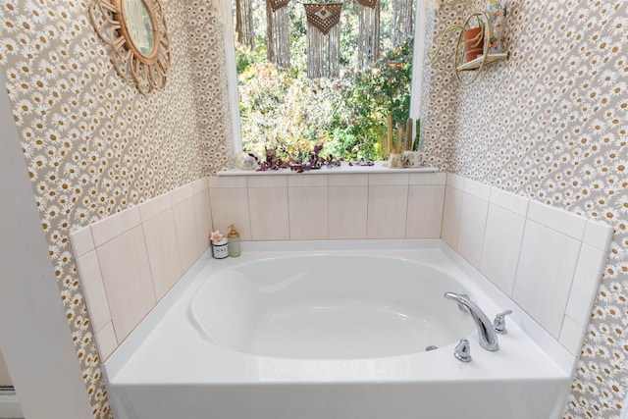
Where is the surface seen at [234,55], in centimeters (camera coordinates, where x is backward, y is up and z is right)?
(-184, 95, -49)

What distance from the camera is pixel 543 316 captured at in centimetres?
105

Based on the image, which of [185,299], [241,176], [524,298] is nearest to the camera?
[524,298]

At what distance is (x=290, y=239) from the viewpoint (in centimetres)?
192

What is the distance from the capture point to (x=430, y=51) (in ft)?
5.42

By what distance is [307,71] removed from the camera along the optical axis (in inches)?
69.9

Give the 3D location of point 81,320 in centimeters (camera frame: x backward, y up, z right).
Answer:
(-86, -32, -66)

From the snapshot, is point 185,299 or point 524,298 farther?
point 185,299

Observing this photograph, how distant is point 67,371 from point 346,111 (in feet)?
5.83

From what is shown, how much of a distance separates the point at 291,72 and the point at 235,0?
46 cm

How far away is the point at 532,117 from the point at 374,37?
3.13ft

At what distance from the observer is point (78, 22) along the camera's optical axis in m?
0.86

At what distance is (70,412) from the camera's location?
85 cm

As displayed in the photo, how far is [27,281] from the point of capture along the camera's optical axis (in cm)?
75

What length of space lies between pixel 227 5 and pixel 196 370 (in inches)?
68.7

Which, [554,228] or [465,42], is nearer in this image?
[554,228]

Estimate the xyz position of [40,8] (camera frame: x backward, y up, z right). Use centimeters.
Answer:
(-74, 50, -68)

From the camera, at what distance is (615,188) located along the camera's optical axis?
79 centimetres

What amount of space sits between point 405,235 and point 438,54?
1.05 meters

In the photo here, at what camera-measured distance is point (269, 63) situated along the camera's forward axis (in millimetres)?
1805

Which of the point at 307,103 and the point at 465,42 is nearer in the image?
the point at 465,42

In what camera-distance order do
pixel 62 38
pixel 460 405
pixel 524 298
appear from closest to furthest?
pixel 62 38 → pixel 460 405 → pixel 524 298

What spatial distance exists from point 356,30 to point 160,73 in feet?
3.56
